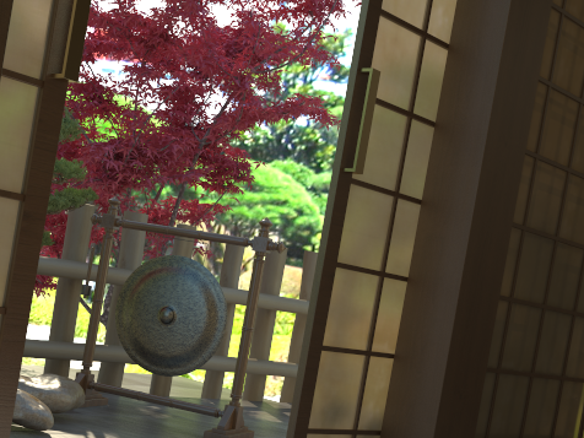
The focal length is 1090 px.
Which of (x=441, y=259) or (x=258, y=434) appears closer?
(x=441, y=259)

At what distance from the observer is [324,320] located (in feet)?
10.5

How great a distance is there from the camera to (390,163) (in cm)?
341

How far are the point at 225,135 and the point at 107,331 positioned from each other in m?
1.76

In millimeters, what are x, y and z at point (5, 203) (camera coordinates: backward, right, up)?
(-2300, -615, 36)

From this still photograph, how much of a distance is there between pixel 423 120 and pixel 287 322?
7094 millimetres

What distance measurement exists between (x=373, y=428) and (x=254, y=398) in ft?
12.0

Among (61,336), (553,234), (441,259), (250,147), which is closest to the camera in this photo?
(441,259)

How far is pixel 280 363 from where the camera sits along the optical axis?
7062 mm

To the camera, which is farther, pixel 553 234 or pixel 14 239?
pixel 553 234

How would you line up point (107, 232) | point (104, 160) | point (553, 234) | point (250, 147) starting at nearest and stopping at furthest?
point (553, 234)
point (107, 232)
point (104, 160)
point (250, 147)

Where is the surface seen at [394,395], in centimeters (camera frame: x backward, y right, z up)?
(-348, 32, -56)

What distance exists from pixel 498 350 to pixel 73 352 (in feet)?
8.65

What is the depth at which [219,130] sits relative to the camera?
23.8 ft

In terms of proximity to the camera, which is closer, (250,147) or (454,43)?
(454,43)

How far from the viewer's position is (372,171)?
3.34m

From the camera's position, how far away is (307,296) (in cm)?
741

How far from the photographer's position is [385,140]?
3378mm

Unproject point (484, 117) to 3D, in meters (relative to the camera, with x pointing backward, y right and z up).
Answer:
(-3.45, 0.58, 0.31)

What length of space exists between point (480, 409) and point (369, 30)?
4.50 feet

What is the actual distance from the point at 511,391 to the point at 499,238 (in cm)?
67

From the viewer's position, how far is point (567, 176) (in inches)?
161

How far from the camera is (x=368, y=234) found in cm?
335
